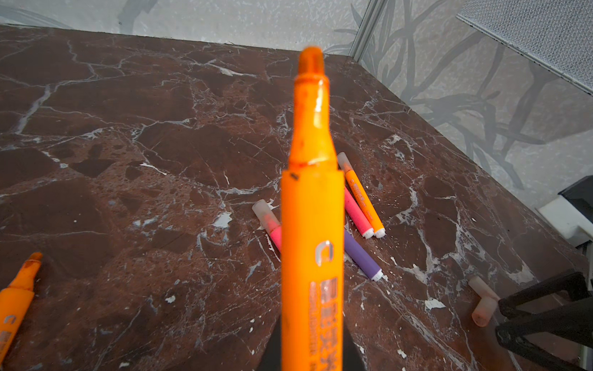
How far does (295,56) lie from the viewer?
584mm

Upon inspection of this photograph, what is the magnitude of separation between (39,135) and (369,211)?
13.82 inches

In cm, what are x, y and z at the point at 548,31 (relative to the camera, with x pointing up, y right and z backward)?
(27.7, 48.6, -43.5)

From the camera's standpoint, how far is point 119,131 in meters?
0.28

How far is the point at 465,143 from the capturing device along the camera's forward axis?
59.8 cm

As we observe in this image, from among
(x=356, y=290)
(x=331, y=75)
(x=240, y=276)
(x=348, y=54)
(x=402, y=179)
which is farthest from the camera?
(x=348, y=54)

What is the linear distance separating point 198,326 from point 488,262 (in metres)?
0.37

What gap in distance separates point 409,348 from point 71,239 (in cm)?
29.9

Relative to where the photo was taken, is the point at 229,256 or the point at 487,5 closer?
the point at 229,256

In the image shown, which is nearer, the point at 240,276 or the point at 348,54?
the point at 240,276

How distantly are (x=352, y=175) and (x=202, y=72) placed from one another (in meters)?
0.29

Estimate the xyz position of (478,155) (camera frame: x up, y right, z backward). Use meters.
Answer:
(0.071, 0.464, -0.582)

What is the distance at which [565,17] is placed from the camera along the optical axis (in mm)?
419

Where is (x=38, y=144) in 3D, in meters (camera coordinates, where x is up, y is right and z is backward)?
(0.036, -0.240, -0.244)

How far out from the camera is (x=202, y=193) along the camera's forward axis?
0.26m

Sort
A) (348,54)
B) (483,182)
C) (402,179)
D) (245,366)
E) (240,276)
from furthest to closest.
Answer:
(348,54) > (483,182) > (402,179) > (240,276) > (245,366)

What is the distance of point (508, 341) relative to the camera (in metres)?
0.20

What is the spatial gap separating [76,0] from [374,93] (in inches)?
22.29

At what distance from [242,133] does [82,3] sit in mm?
318

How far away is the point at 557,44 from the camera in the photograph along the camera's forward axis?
0.43 meters

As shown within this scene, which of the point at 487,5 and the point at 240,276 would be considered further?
the point at 487,5

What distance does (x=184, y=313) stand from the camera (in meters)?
0.19

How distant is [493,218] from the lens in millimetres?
402
